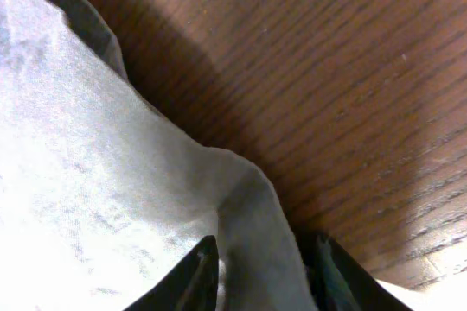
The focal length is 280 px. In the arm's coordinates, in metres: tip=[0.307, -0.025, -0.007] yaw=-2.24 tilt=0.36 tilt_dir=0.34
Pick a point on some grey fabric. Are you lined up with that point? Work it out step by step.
Grey fabric: at (112, 191)
Where the gripper would land: (264, 257)
Error right in the picture ≈ -0.062 m
Error up in the picture ≈ 0.016 m
Picture right, in the arm's axes = (cos(yaw), sin(yaw)) = (cos(-2.24), sin(-2.24)) = (-0.620, -0.784)
Picture up, in the arm's axes = (-sin(yaw), cos(yaw)) = (0.784, -0.620)
Move = error right · picture right + error up · picture up = -0.062 · (-0.620, -0.784) + 0.016 · (0.784, -0.620) = (0.051, 0.039) m
New position = tip + move = (0.307, -0.025) + (0.051, 0.039) = (0.358, 0.014) m
Distance to move = √(0.051² + 0.039²) = 0.064 m
Lined up (within 0.02 m)? 0.064 ≥ 0.02, so no
